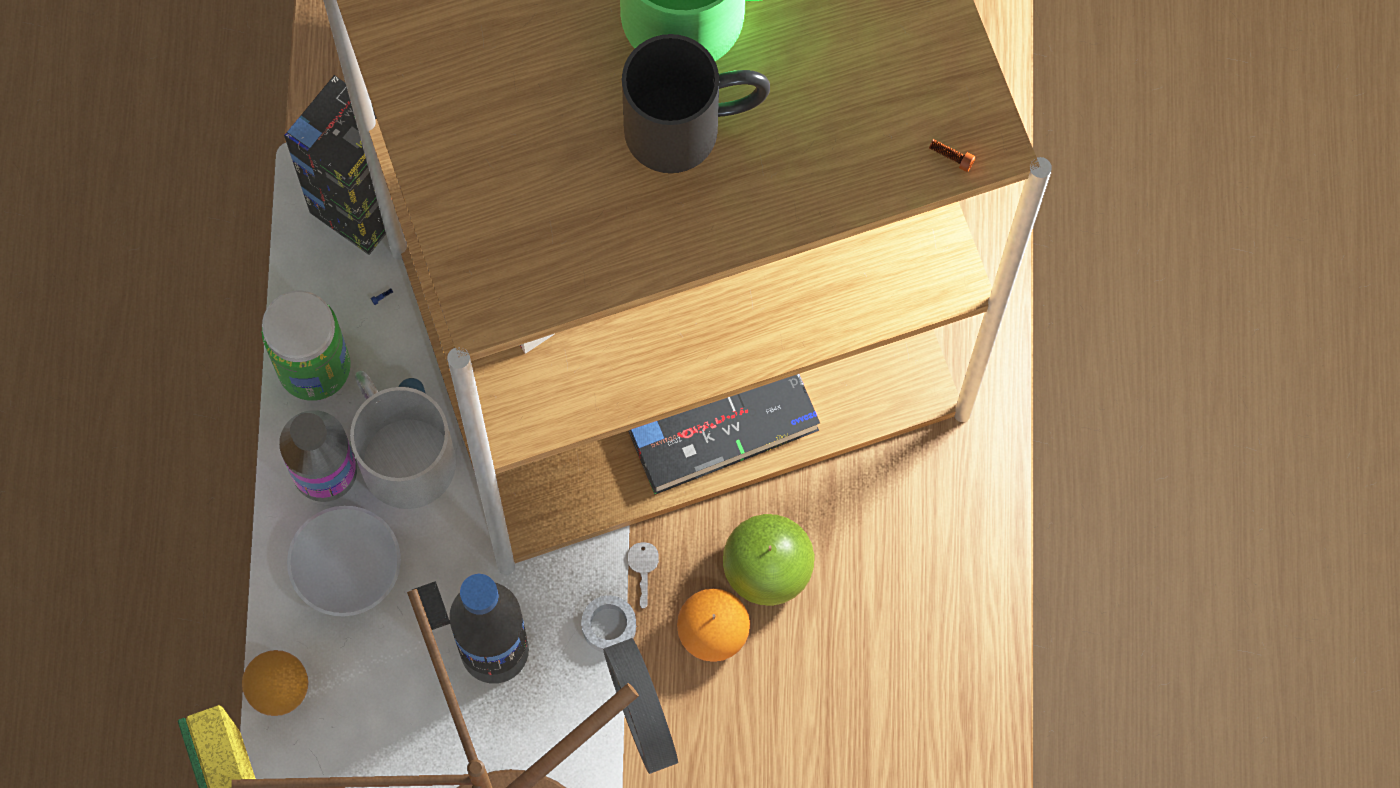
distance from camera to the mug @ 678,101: 2.2 m.
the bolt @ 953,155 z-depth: 2.2 m.
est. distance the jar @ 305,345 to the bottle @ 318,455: 0.1 m.
